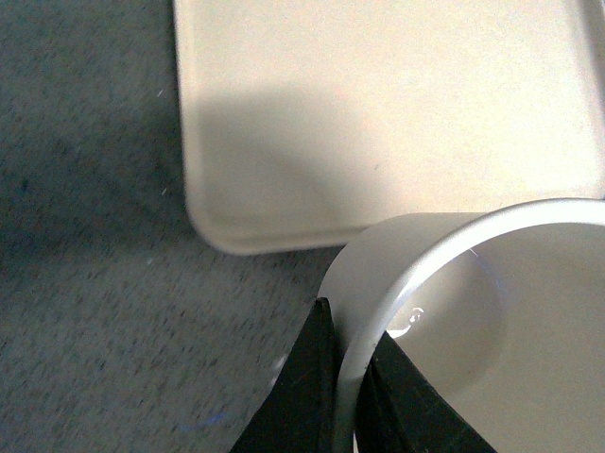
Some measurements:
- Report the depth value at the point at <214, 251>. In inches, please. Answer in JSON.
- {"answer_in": 8.2}
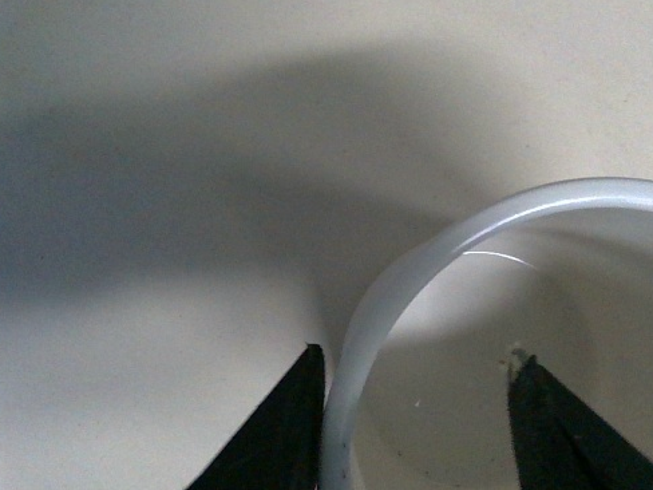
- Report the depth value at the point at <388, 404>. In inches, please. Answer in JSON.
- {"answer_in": 5.7}
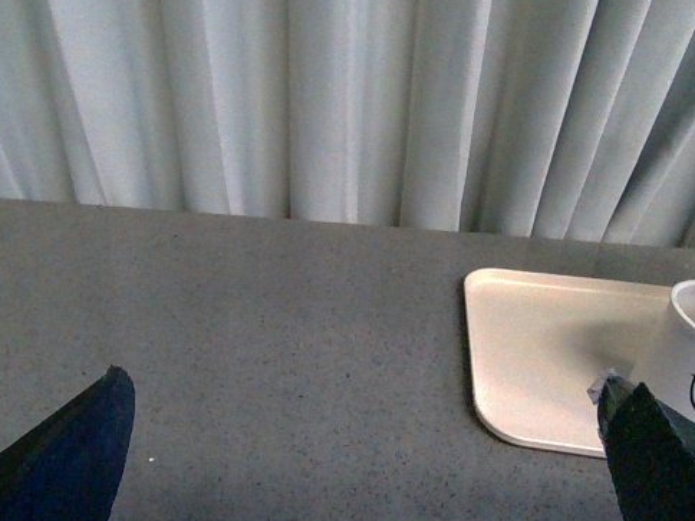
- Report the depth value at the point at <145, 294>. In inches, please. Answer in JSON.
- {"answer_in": 21.2}
